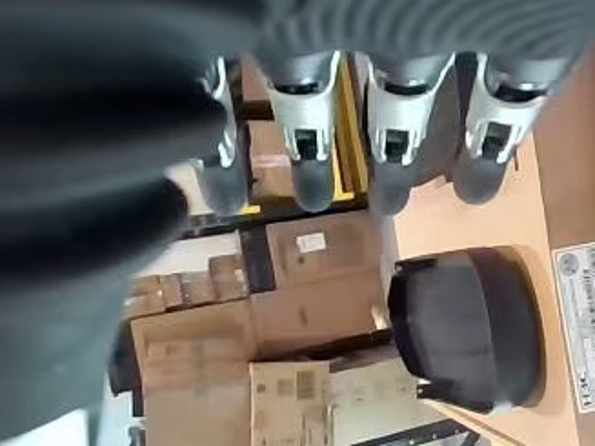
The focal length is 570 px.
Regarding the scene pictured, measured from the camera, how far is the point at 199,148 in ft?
0.25

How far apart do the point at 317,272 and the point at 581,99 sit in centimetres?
179.3

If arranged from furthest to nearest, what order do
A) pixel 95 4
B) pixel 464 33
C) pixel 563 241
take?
pixel 563 241 > pixel 464 33 > pixel 95 4

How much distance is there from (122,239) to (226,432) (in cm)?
183.1

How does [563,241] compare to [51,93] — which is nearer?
[51,93]

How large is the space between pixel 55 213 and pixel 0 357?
1.8 centimetres

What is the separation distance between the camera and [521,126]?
0.13 meters

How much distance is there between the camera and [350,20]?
0.262 ft

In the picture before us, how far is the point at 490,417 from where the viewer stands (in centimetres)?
53.3

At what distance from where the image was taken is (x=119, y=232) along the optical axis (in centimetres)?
7.2

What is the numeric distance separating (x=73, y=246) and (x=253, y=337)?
210.4cm

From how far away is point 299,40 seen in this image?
0.08 metres

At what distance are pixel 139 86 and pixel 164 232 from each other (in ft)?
0.07

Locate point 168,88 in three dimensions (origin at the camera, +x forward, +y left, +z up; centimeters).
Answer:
(6.9, 1.5, 1.5)

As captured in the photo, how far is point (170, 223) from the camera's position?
0.08m

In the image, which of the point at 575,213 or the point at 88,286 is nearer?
the point at 88,286

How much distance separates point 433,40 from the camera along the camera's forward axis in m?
0.09

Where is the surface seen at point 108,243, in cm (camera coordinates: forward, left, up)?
(7.1, 2.3, -0.3)

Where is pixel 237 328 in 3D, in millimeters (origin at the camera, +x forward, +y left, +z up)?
(2112, 222, -394)

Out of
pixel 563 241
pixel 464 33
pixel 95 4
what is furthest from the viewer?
pixel 563 241

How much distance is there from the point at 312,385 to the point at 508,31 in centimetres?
178.3

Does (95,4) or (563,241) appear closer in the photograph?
(95,4)

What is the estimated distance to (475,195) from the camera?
0.573 ft
